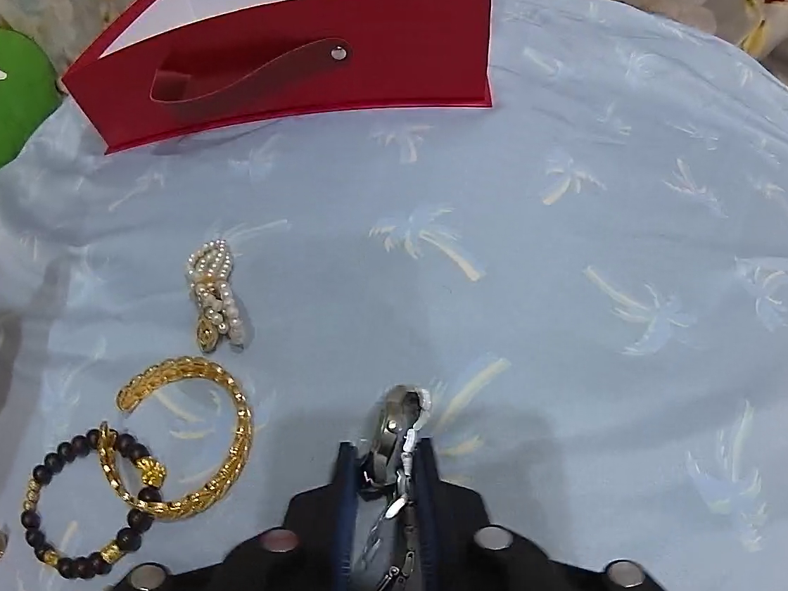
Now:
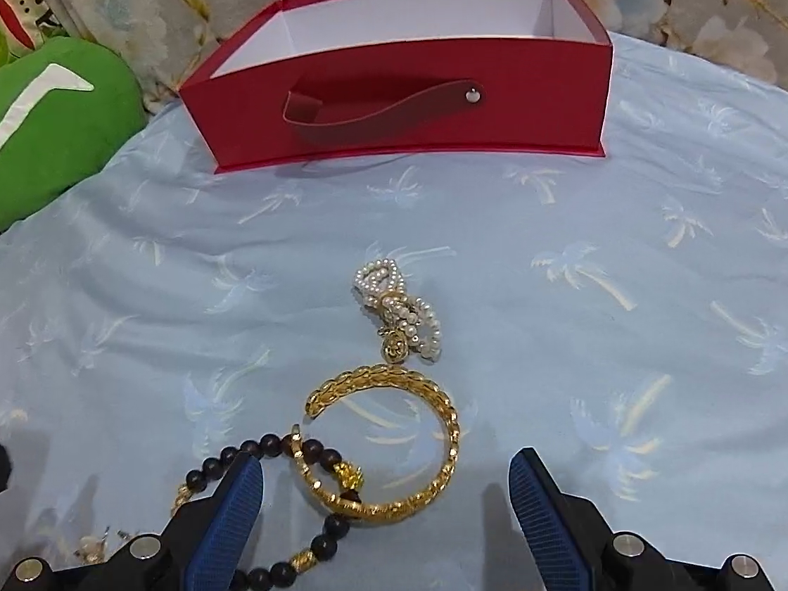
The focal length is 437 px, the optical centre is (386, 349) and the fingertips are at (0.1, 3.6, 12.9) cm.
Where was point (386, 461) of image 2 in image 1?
[184, 456]
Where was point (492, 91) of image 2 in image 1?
[359, 47]
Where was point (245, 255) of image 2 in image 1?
[106, 244]
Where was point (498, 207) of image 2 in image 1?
[353, 171]
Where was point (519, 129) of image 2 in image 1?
[394, 83]
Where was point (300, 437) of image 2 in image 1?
[112, 433]
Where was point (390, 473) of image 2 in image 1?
[186, 469]
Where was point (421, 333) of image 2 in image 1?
[227, 321]
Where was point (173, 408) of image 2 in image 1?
[32, 405]
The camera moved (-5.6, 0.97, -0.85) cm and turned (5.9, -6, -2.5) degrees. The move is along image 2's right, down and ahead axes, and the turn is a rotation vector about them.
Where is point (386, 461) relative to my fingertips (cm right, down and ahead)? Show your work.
Match in image 1: (184, 456)
Lens distortion: too large to triangulate
Depth ≈ 14.5 cm
Right of the camera = (x - centre x) × depth / focal length = (386 - 386) × 14.5 / 437 = 0.0 cm
Down from the camera = (y - centre y) × depth / focal length = (461 - 349) × 14.5 / 437 = 3.7 cm
Offset = (right, down, depth) - fingertips = (0.0, 3.7, 14.5) - (0.1, 3.6, 12.9) = (-0.1, 0.1, 1.6) cm
If I closed now, would that point be between the fingertips? maybe
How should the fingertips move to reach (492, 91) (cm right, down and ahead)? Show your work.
Match in image 1: (359, 47)
Lens distortion: too large to triangulate
Depth ≈ 25.3 cm
Right of the camera ≈ 7.2 cm
Down from the camera ≈ -17.5 cm
Offset = (right, down, depth) - fingertips = (7.2, -17.5, 25.3) - (0.1, 3.6, 12.9) = (7.1, -21.1, 12.4) cm
If I closed now, would that point be between the fingertips? no
